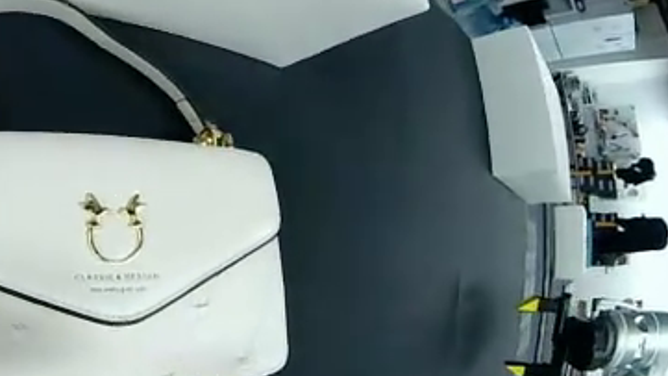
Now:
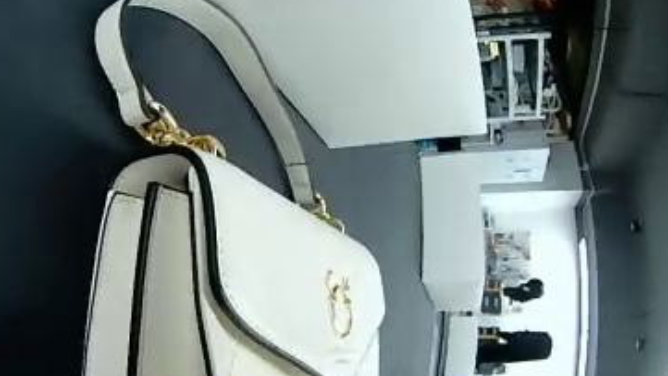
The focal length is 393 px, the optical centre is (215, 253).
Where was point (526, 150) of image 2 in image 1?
[611, 17]
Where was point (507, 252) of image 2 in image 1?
[615, 129]
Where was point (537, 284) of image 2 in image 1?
[648, 164]
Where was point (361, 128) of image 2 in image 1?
[296, 41]
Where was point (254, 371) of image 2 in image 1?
[73, 326]
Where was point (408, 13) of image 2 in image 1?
out of view
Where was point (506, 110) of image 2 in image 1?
out of view
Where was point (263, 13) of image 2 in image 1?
out of view
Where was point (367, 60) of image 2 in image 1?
out of view
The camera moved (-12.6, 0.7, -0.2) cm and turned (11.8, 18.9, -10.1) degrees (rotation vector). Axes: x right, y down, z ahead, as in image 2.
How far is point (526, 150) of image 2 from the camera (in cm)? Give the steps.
Match in image 1: (611, 17)
Lens distortion: too large to triangulate
Estimated depth ≈ 332.6 cm
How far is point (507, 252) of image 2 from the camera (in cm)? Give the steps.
Match in image 1: (615, 129)
Lens distortion: too large to triangulate
Estimated depth ≈ 434.8 cm
